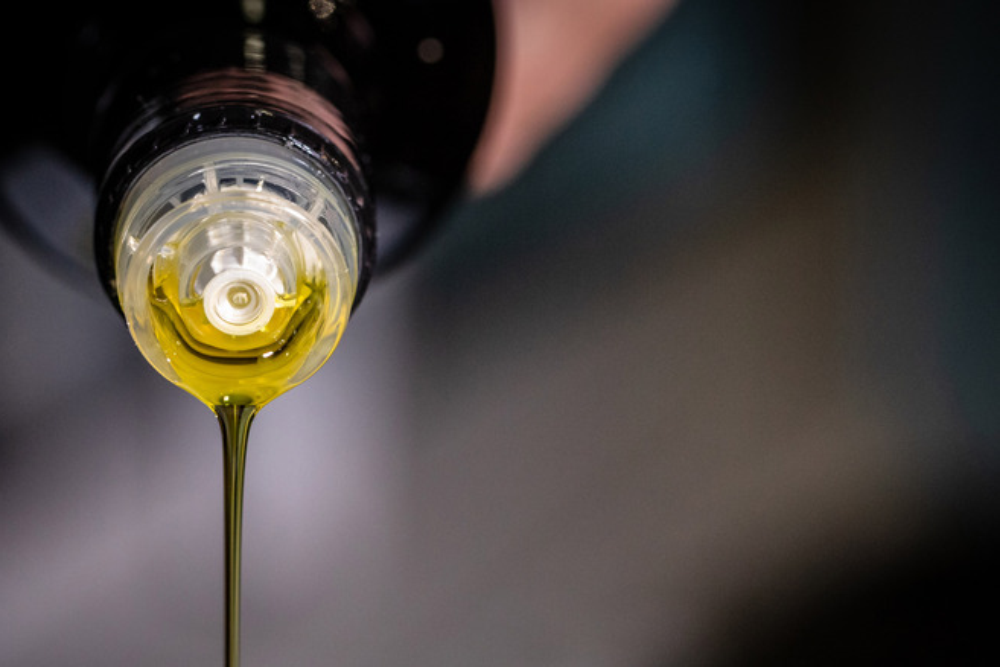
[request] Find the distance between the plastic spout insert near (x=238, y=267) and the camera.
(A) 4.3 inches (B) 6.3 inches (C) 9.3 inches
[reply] (B) 6.3 inches
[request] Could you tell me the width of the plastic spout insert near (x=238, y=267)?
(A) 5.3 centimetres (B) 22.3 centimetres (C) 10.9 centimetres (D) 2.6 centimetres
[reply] (D) 2.6 centimetres
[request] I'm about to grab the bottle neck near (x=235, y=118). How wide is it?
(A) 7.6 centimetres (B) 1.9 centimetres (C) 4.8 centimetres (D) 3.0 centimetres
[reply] (D) 3.0 centimetres
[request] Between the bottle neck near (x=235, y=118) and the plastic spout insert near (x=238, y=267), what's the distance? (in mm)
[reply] 19 millimetres
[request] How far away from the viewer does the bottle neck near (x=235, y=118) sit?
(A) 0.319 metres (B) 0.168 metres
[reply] (B) 0.168 metres
